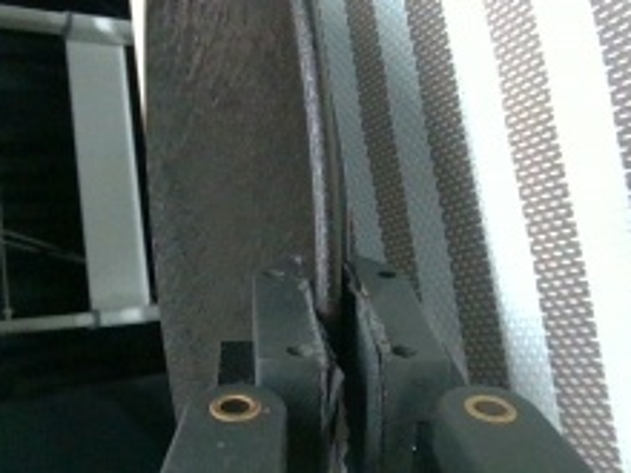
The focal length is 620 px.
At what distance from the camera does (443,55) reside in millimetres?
151

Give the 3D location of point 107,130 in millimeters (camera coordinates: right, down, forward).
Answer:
(-524, -266, 1546)

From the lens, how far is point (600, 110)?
4.71 inches

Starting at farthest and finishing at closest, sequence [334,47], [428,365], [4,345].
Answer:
1. [4,345]
2. [334,47]
3. [428,365]

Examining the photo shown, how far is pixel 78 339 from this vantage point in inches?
54.16

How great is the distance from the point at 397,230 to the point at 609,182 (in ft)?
0.190

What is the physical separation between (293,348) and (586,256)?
0.068 m

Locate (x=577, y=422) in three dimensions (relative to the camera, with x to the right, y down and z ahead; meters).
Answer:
(0.051, 0.037, 0.124)

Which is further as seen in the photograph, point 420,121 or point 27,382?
point 27,382

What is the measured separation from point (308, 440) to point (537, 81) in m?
0.089

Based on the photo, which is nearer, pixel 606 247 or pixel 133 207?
pixel 606 247

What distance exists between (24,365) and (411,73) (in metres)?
1.370

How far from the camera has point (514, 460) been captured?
63 millimetres

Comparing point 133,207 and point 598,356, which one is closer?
point 598,356

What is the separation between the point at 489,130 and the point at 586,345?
0.163 feet

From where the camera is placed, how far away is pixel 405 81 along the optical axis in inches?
6.36

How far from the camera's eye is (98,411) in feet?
3.802

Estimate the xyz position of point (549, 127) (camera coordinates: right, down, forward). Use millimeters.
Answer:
(46, -21, 128)

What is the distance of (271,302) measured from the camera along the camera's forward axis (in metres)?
0.098

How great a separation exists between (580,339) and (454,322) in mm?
32

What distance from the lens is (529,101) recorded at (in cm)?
13.2

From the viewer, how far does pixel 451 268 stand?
0.150m

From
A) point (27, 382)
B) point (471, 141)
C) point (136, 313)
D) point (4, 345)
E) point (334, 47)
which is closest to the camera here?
point (471, 141)
